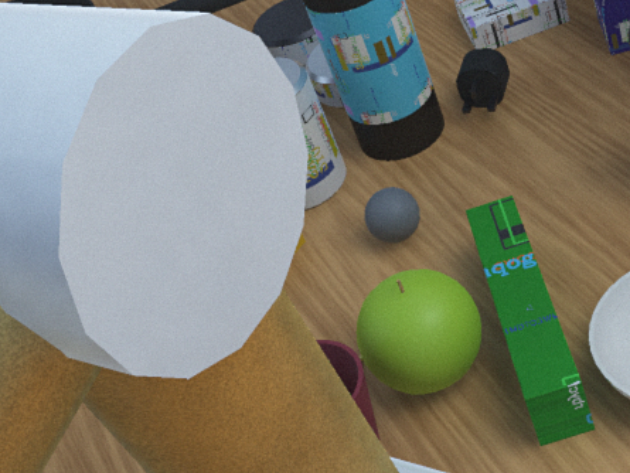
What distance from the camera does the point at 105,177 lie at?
313mm

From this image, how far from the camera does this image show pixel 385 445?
0.77 meters

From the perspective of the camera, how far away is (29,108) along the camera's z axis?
0.31 meters

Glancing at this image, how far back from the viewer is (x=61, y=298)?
1.026 feet

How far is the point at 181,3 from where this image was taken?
40.49 inches

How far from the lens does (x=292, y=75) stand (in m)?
0.93

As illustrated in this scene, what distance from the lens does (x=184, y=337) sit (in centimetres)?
34.7

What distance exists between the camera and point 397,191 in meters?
0.89
